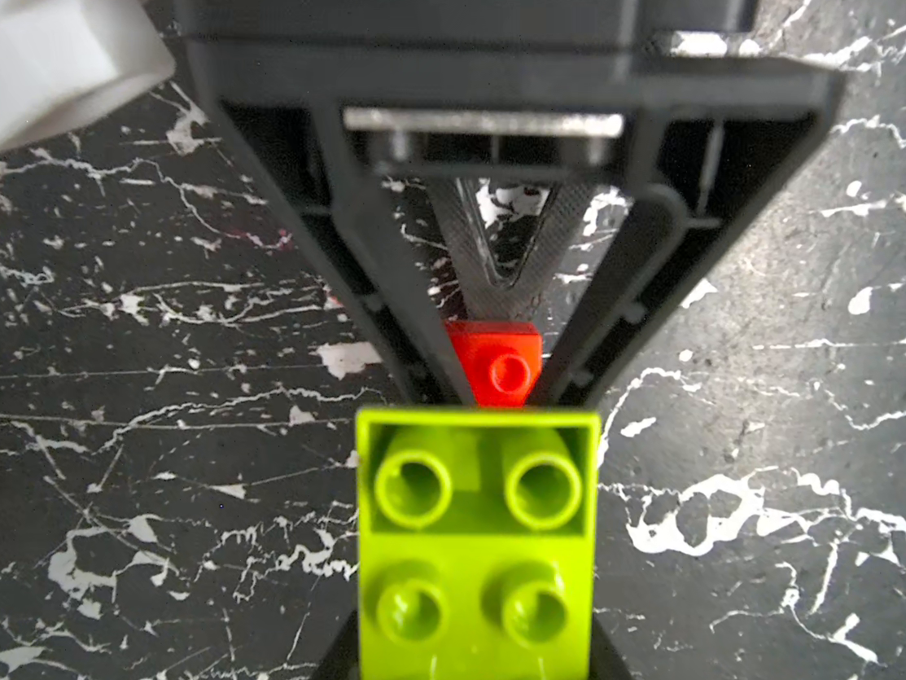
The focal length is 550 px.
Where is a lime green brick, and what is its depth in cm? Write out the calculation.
Position in the image: (474, 484)
Edge pixels: (360, 587), (592, 587)
Span in pixels = 592 - 360 = 232 px
Physical span ≈ 3.3 cm
Depth = focal length × physical span / span in pixels = 550 × 3.3 / 232 = 7.8 cm
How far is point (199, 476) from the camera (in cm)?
17.4
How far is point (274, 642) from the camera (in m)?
0.18
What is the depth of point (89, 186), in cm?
15.8
